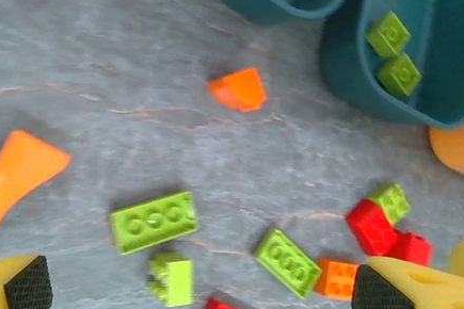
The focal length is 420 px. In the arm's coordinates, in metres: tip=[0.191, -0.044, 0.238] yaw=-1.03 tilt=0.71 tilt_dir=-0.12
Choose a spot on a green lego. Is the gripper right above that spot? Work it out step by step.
Green lego: pixel (278, 254)
Going straight down, the gripper lands at: (55, 196)
Offset right in the image ≈ 0.187 m
Offset up in the image ≈ -0.059 m
Image right, in the arm's axes = (cos(yaw), sin(yaw)) = (cos(-1.03), sin(-1.03)) = (0.515, -0.857)
Image up, in the arm's axes = (-sin(yaw), cos(yaw)) = (0.857, 0.515)
Move = offset right × image right + offset up × image up = 0.187 × (0.515, -0.857) + (-0.059) × (0.857, 0.515) = (0.046, -0.191) m
New position = tip + move = (0.191, -0.044) + (0.046, -0.191) = (0.237, -0.235) m
Length of the move = √(0.046² + (-0.191)²) = 0.196 m
Lined up (within 0.02 m)? 0.196 ≥ 0.02, so no
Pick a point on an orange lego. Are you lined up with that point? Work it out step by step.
Orange lego: pixel (27, 162)
Going straight down, the gripper lands at: (55, 196)
Offset right in the image ≈ -0.021 m
Offset up in the image ≈ 0.025 m
Image right, in the arm's axes = (cos(yaw), sin(yaw)) = (cos(-1.03), sin(-1.03)) = (0.515, -0.857)
Image up, in the arm's axes = (-sin(yaw), cos(yaw)) = (0.857, 0.515)
Move = offset right × image right + offset up × image up = -0.021 × (0.515, -0.857) + 0.025 × (0.857, 0.515) = (0.011, 0.031) m
New position = tip + move = (0.191, -0.044) + (0.011, 0.031) = (0.202, -0.013) m
Length of the move = √(0.011² + 0.031²) = 0.033 m
Lined up (within 0.02 m)? 0.033 ≥ 0.02, so no
